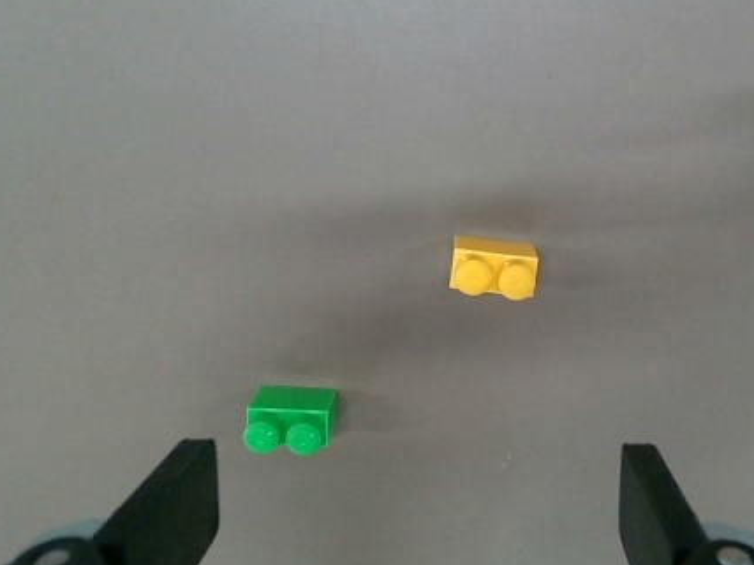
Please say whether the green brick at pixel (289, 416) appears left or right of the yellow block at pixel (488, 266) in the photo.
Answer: Left
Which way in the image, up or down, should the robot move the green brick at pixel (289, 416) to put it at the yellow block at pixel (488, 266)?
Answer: Up
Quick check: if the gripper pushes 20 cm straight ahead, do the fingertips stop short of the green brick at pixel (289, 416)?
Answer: Yes
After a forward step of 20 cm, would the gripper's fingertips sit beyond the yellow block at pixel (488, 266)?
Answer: No
